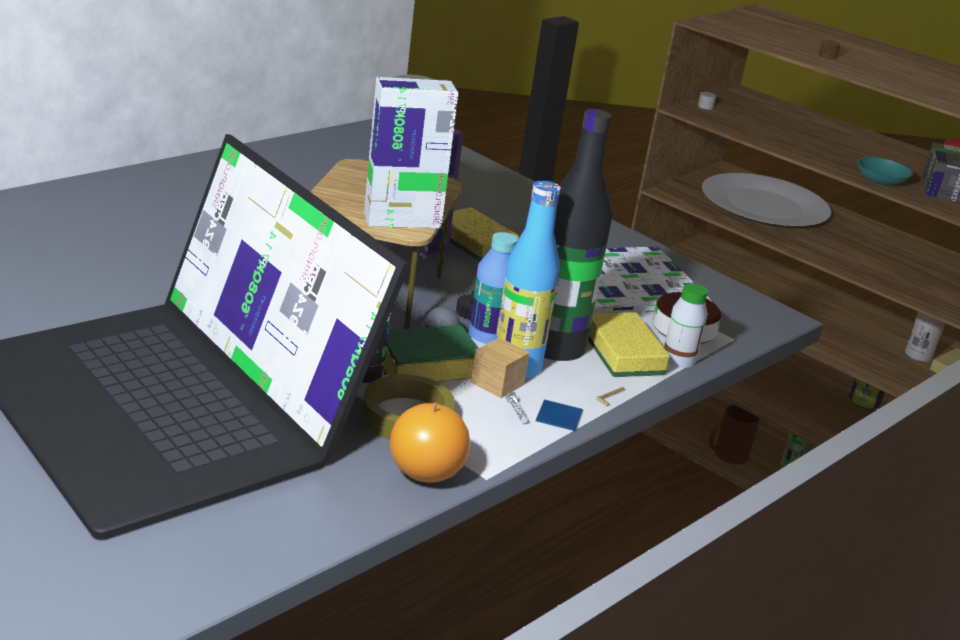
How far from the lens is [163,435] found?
48.04 inches

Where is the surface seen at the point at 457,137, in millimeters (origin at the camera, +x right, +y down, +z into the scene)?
(-30, -240, 1607)

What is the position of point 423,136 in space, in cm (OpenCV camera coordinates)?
(-6.4, -20.7, 138.2)

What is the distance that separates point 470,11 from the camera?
4.495 m

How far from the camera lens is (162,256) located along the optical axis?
5.192 feet

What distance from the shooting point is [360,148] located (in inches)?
78.89

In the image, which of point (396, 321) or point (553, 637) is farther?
point (396, 321)

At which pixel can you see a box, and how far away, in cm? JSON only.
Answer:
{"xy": [409, 152], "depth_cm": 138.8}

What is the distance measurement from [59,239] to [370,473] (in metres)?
0.619

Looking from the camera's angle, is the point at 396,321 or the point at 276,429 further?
the point at 396,321

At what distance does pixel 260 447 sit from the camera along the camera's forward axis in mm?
1225

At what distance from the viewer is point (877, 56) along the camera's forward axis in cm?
230.6

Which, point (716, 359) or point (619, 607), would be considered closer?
point (619, 607)

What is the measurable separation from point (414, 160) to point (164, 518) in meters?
0.502

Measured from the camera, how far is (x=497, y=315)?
1471 millimetres

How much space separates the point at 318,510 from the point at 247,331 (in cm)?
25.5

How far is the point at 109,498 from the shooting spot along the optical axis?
1126mm

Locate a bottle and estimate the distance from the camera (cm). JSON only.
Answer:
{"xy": [490, 288], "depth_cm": 145.6}

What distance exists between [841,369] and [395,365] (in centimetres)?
122.9
